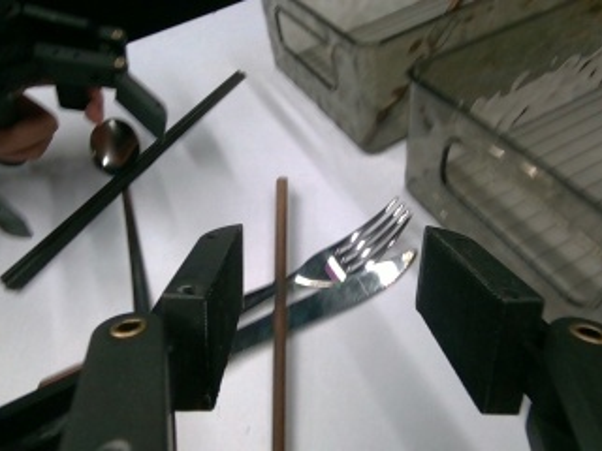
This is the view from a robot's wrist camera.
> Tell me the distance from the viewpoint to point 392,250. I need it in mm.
220 mm
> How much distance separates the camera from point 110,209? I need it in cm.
27.6 cm
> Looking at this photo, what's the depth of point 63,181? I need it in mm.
302 mm
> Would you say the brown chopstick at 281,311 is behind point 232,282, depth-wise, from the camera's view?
yep
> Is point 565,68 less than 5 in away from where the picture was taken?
nope
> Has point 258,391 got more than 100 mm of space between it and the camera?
yep
